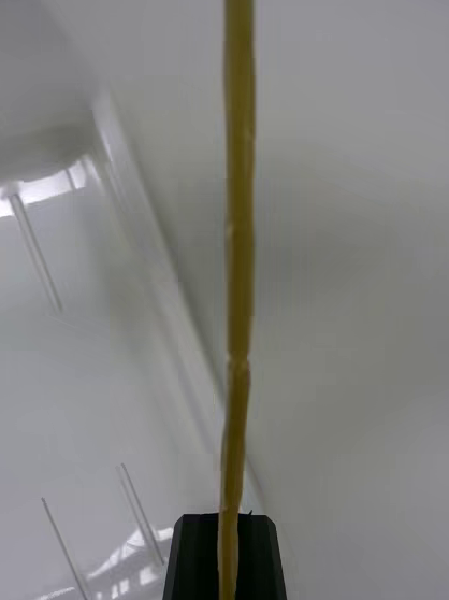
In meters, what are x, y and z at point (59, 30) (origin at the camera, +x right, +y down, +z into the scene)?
(-0.105, -0.172, 0.274)

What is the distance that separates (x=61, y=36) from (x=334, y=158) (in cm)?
20.1

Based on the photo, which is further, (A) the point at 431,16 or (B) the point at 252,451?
(A) the point at 431,16

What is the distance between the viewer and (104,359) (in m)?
0.27

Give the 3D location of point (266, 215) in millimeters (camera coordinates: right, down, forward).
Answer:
(30, -60, 302)

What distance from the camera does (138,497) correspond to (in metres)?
0.27

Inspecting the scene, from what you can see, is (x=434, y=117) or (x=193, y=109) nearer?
(x=193, y=109)

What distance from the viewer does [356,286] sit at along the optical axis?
0.32 m

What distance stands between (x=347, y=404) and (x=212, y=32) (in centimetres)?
28.3

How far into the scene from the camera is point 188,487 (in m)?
0.28

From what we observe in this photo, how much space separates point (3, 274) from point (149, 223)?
95 mm

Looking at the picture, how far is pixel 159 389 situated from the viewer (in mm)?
276

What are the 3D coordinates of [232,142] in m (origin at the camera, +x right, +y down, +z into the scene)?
(0.006, -0.110, 0.298)

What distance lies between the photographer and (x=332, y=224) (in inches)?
12.36

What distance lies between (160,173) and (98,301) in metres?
0.10

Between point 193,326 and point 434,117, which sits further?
point 434,117

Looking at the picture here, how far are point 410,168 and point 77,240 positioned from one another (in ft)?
0.84

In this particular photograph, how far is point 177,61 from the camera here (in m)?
0.29

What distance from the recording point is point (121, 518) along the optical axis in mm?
266

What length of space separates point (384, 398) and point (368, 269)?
0.328 feet

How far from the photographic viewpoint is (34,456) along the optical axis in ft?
0.84
